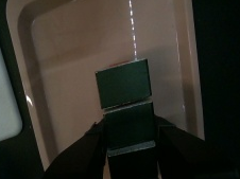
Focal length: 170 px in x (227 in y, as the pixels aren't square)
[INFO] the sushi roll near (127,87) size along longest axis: 0.035m
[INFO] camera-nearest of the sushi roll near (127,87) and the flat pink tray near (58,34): the sushi roll
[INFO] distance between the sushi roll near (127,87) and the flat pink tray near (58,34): 0.079m
